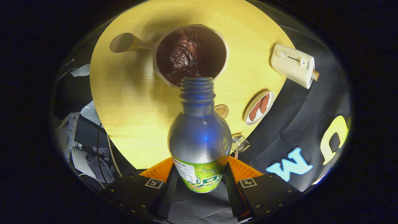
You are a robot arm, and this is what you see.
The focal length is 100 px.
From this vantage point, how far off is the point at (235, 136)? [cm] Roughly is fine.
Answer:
49 centimetres
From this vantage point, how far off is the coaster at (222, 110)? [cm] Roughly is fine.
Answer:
34 centimetres
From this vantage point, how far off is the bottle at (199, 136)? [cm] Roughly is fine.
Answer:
8 centimetres
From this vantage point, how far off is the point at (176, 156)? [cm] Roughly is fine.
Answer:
8 centimetres
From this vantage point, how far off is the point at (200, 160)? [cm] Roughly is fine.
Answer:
8 centimetres
